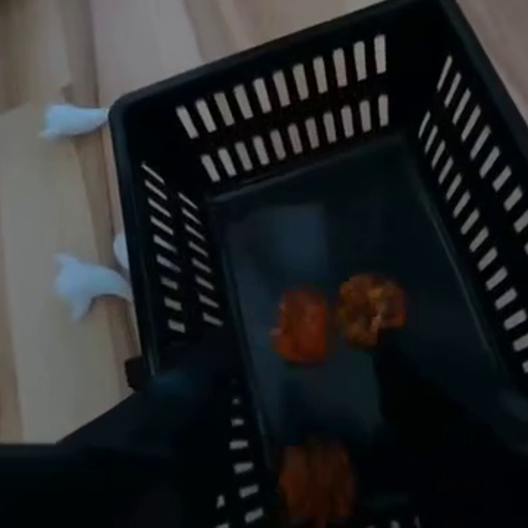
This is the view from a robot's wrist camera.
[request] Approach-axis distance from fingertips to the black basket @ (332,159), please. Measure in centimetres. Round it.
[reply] Something like 10 centimetres.
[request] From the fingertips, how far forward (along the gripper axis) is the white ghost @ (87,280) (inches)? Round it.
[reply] Close to 3 inches.
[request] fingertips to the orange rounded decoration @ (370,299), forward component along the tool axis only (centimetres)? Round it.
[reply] 5 centimetres or so.
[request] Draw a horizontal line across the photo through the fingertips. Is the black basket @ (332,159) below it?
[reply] No.
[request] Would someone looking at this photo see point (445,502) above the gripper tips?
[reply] No.
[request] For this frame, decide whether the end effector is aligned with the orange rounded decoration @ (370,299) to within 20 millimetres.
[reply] no
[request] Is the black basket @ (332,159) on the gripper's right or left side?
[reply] Confirmed: right.
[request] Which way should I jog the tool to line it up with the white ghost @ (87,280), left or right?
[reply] left
